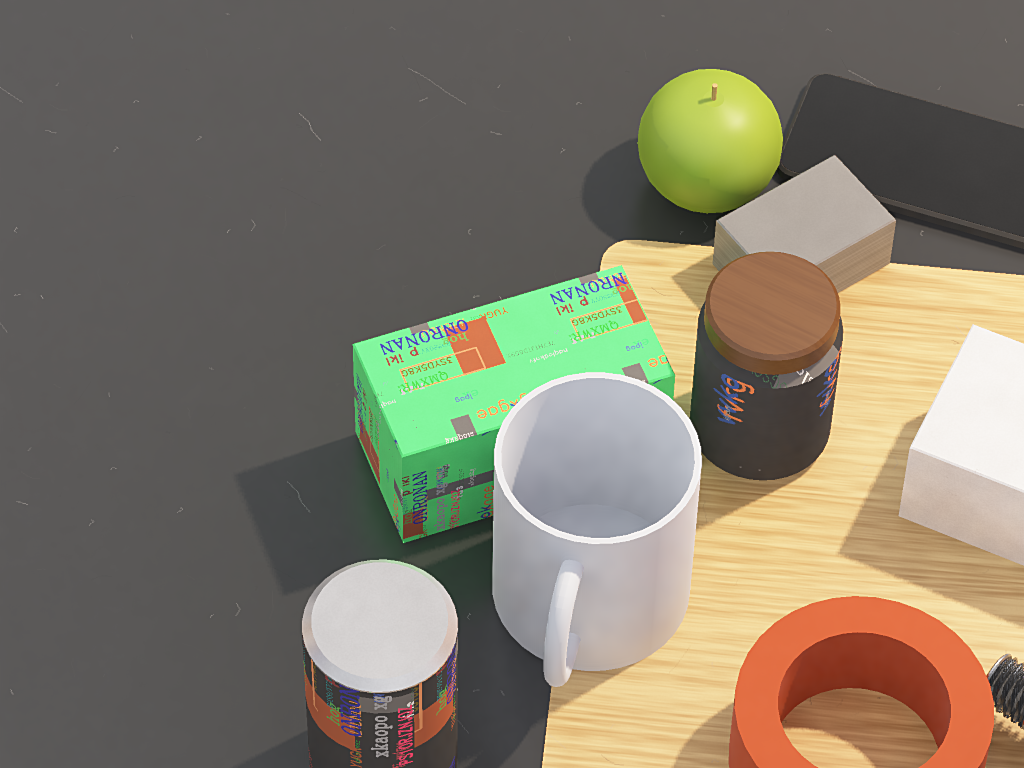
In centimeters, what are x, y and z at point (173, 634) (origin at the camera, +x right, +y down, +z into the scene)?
(-15.5, 11.4, 185.6)

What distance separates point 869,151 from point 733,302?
203mm

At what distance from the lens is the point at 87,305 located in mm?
1963

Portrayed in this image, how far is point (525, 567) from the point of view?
1.798 m

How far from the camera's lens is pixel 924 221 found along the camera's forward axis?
1.999m

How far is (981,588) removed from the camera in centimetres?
187.4

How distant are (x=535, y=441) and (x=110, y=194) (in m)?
0.293

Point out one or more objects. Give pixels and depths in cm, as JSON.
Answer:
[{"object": "jar", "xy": [766, 366], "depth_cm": 183.0}, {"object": "mug", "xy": [594, 487], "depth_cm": 188.2}]

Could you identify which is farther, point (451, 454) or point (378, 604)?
point (451, 454)

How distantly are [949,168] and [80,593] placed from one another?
482 millimetres

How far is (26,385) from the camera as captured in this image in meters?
1.935

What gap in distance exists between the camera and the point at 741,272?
6.076ft

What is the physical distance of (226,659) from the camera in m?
1.849

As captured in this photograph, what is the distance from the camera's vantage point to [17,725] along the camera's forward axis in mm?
1827

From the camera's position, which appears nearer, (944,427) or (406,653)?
(406,653)

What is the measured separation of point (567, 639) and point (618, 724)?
77mm

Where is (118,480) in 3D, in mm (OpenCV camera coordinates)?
(-184, 45, 1905)

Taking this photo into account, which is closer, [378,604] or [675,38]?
[378,604]
